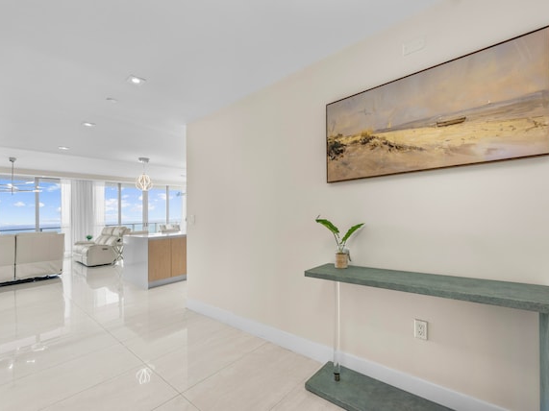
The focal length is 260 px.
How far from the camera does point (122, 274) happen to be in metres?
5.70

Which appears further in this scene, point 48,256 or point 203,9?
point 48,256

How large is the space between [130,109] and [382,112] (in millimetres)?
2940

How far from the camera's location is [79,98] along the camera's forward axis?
2.95 m

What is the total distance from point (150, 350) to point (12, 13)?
2722 millimetres

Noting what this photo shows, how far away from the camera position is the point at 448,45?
1.59 metres

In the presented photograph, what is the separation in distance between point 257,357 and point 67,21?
2.87 meters

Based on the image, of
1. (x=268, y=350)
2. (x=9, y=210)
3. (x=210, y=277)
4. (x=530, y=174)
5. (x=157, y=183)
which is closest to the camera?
(x=530, y=174)

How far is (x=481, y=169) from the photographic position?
148 centimetres

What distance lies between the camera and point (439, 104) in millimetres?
1581

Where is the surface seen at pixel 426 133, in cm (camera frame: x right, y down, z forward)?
(95, -45, 163)

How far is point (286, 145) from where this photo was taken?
2.47 meters

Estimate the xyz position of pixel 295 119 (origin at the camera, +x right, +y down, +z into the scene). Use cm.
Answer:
(19, -78, 239)

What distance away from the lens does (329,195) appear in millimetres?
2163

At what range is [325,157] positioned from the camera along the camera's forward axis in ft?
7.18

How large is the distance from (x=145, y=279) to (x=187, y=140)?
8.38 feet

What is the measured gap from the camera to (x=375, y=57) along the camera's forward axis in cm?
191

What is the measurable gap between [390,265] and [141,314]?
309 centimetres

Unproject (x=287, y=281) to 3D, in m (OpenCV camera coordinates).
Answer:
(0.13, 0.71, 2.45)

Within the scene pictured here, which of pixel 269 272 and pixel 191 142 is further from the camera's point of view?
pixel 191 142

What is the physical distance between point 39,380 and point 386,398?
2.53 metres

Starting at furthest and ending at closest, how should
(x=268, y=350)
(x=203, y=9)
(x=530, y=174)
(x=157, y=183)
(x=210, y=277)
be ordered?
1. (x=157, y=183)
2. (x=210, y=277)
3. (x=268, y=350)
4. (x=203, y=9)
5. (x=530, y=174)

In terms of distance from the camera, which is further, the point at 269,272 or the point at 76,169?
the point at 76,169
